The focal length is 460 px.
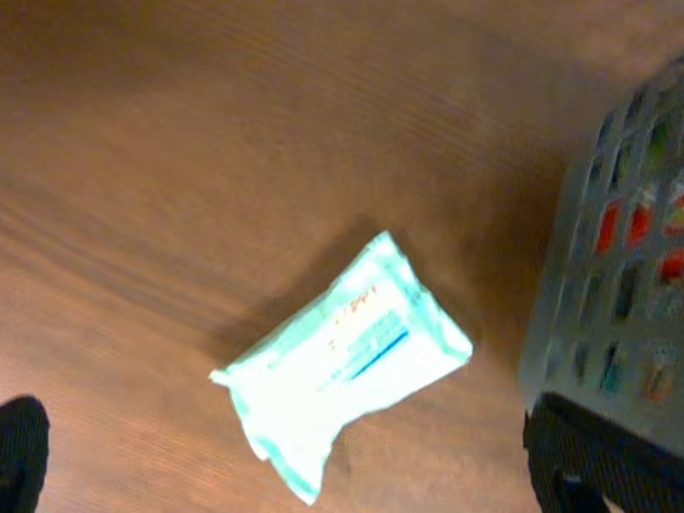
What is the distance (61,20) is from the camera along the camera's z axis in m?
0.27

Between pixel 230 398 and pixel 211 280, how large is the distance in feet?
0.22

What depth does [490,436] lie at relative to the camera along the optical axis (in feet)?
0.92

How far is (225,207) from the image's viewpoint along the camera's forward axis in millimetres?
271

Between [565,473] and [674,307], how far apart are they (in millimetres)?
114

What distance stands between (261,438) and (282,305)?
73 millimetres

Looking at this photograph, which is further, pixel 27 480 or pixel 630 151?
pixel 630 151

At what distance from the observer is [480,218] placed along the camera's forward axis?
30.0 cm

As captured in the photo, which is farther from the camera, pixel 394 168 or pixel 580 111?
pixel 580 111

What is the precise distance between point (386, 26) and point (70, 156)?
21.6cm

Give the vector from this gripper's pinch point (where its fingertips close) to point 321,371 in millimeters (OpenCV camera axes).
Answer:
(-2, 26, 145)

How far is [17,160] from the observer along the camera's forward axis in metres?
0.25

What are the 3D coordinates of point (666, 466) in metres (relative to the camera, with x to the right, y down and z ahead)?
(0.046, 0.030, 0.069)

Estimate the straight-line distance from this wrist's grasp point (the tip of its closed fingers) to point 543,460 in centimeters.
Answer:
4.9

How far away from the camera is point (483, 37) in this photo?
1.051 ft

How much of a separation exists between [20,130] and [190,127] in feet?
0.32

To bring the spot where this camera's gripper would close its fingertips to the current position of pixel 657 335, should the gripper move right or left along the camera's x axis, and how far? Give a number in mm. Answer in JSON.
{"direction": "right", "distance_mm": 122}

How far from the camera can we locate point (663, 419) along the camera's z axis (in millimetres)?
159

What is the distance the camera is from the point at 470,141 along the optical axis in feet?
1.01

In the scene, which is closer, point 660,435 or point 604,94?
point 660,435

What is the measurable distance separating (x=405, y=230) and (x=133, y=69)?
194 millimetres

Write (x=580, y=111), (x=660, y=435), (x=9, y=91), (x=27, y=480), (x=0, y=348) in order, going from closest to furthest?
(x=27, y=480)
(x=660, y=435)
(x=0, y=348)
(x=9, y=91)
(x=580, y=111)

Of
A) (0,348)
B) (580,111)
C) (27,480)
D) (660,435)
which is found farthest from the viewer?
(580,111)

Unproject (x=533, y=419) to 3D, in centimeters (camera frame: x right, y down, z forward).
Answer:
(3.9, 3.4, 9.8)

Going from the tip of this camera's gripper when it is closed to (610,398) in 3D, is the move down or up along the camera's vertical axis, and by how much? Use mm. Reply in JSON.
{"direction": "down", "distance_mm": 22}

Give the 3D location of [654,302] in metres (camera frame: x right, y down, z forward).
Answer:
(0.116, 0.017, 0.182)

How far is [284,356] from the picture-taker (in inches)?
9.48
